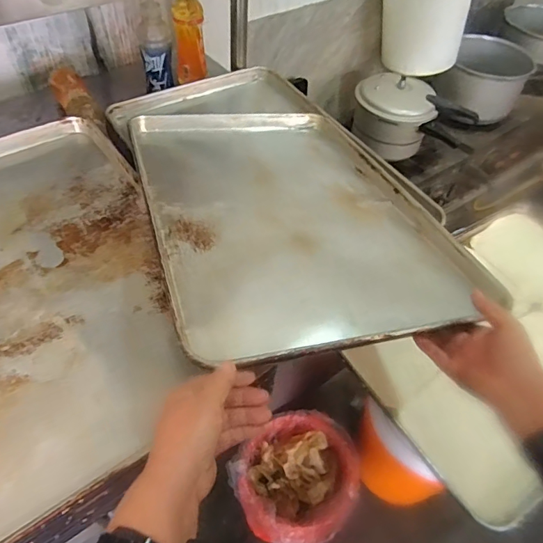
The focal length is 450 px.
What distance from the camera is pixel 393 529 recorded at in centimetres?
122.4

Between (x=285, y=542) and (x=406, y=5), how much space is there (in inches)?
61.35

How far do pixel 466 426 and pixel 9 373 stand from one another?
60.7 centimetres

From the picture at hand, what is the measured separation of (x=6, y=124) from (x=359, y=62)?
49.77 inches

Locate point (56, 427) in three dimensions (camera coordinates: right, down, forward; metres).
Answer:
(-0.236, 0.172, 0.495)

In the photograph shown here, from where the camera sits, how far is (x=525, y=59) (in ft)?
5.372

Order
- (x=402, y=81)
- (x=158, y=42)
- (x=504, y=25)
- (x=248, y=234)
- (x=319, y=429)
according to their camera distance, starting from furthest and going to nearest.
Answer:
(x=504, y=25), (x=402, y=81), (x=319, y=429), (x=158, y=42), (x=248, y=234)

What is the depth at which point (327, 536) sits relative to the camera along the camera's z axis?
1.031 m

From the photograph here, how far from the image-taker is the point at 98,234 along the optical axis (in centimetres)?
67.2

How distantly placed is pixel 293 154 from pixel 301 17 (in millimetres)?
845

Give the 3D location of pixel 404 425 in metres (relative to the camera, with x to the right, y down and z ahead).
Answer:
(0.197, 0.229, 0.670)

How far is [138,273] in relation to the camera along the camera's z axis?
63.0cm

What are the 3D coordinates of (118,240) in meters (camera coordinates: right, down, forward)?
(-0.226, -0.046, 0.668)

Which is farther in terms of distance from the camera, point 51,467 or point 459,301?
point 459,301

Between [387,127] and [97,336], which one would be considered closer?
[97,336]

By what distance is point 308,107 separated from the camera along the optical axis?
97.9 cm

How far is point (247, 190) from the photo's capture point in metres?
0.716

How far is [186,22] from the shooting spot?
998 mm

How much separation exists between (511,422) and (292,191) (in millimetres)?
462

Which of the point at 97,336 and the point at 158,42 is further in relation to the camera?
the point at 158,42

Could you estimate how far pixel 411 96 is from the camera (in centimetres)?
152.0

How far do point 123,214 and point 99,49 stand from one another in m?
0.654

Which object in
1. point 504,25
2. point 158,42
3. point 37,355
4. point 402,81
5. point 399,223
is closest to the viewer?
point 37,355
